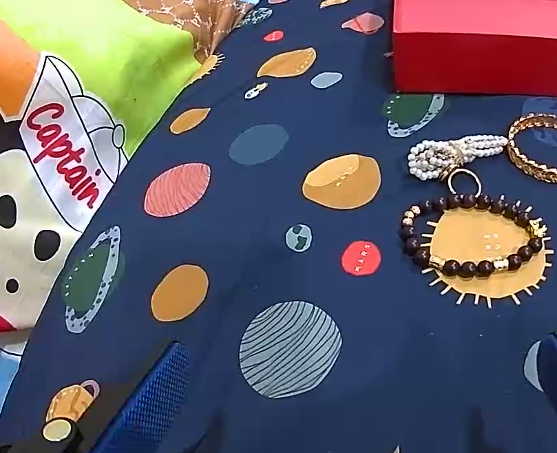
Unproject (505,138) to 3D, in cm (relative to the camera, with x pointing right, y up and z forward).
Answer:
(13.5, 5.3, 22.4)

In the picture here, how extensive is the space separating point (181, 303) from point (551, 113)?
25.9 cm

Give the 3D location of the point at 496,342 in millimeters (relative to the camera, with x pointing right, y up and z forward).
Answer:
(92, -52, 160)

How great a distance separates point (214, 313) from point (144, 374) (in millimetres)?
108

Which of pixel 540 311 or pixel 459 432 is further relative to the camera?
pixel 540 311

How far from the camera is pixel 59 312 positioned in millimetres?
230

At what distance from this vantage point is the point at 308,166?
0.256 m

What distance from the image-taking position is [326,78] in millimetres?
316

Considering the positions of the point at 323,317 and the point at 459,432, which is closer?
the point at 459,432

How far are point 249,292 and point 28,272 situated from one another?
6.06 inches

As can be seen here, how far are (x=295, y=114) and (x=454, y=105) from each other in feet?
0.369

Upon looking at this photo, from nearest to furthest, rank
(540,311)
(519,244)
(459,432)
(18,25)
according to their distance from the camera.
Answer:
1. (459,432)
2. (540,311)
3. (519,244)
4. (18,25)

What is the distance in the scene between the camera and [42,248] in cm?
25.5

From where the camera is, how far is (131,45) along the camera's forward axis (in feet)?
1.023

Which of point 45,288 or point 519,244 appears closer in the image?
point 519,244

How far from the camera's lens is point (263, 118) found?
301 millimetres

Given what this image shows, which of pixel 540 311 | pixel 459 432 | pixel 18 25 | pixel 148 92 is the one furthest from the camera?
pixel 148 92

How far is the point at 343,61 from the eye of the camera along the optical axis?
12.97 inches

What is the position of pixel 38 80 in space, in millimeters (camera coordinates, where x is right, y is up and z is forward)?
(-166, 93, 241)

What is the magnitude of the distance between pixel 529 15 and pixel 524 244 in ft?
0.982

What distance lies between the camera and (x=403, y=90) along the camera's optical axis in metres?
0.279

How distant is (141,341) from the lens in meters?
0.203

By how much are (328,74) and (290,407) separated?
0.827ft
